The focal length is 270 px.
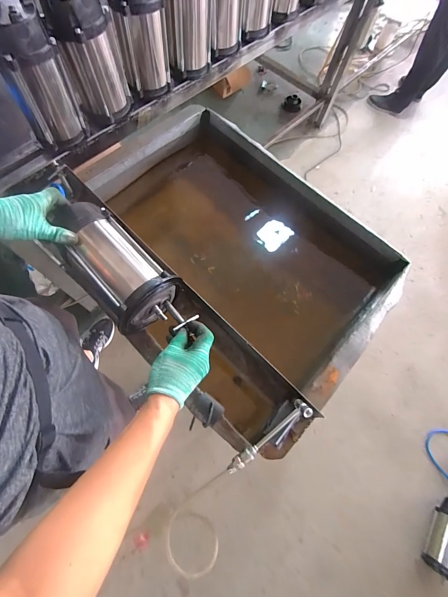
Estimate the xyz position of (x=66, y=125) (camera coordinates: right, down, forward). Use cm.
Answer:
(-40.5, -44.5, 67.2)

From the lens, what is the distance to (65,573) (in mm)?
269

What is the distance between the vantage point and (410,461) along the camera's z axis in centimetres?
114.1

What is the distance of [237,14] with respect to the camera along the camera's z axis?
0.750m

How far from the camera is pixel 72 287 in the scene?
3.553 feet

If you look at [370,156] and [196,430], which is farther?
[370,156]

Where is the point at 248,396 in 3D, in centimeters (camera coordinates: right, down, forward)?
(5.6, 23.5, 67.2)

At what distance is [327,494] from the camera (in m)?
1.099

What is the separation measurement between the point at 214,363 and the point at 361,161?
163.5cm

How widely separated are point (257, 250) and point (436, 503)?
1.237m

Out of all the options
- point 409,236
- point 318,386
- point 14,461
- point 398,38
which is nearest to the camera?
point 14,461

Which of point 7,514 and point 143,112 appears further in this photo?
point 143,112

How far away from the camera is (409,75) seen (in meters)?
1.646

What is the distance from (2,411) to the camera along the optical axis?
279mm

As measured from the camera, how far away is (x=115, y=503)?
31.4 centimetres

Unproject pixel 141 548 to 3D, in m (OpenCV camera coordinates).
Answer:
(-0.312, 0.933, 1.054)

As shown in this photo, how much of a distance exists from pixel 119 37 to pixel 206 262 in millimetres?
585

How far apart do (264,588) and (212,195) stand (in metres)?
1.416

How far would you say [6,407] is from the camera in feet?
0.930

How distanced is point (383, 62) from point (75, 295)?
255.2 centimetres

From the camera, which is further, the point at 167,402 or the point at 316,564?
the point at 316,564

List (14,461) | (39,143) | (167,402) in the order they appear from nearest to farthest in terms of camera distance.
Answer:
(14,461)
(167,402)
(39,143)

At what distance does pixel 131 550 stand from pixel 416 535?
1080 mm
